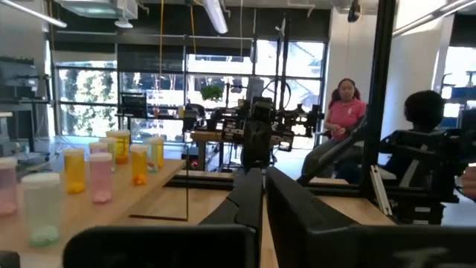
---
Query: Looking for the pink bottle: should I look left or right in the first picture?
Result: left
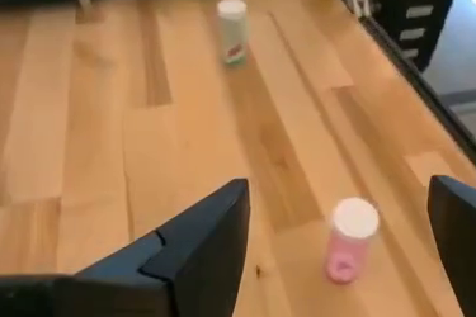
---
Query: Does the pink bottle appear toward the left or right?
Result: right
